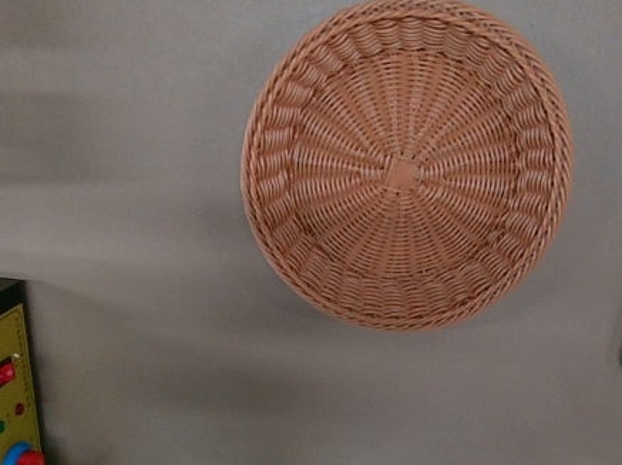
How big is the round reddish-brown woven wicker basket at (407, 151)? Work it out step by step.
True span ≈ 29.1 cm
Opposite edges: (320, 308), (494, 17)
Apparent span = √((494 − 320)² + (308 − 17)²) = 339 px
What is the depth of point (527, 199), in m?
0.51
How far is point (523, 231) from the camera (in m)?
0.52
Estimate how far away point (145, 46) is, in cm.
51.7
